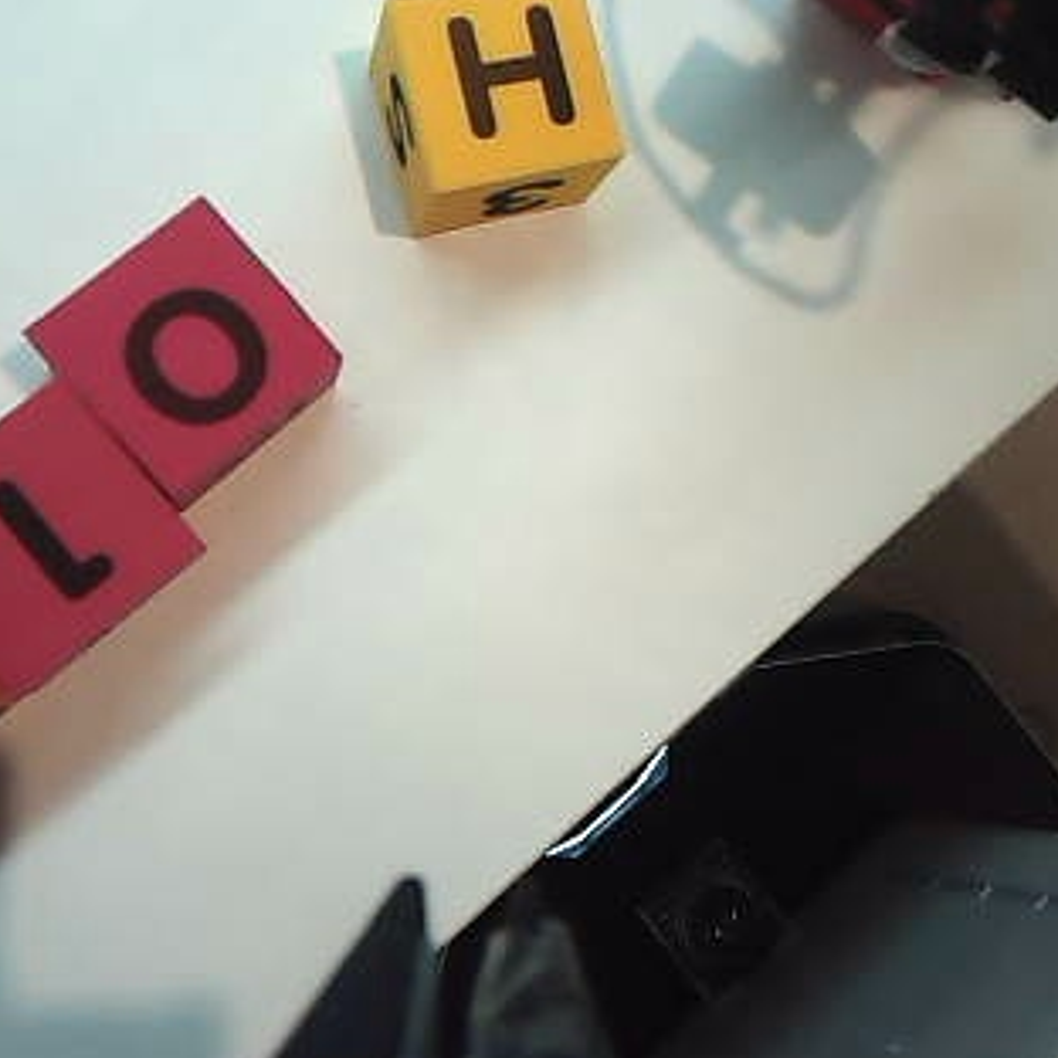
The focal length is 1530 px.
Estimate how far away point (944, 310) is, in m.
0.453
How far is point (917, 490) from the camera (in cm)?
44.1
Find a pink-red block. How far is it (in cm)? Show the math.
Position in the image: (184, 340)
Edges: (113, 262), (263, 441)
Size in the image = √((263 - 113)² + (441 - 262)²) = 234 px
Physical size ≈ 5.3 cm
Distance = focal length · physical size / size in the image = 1530 · 5.3 / 234 = 34.7 cm
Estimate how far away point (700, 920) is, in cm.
110.0
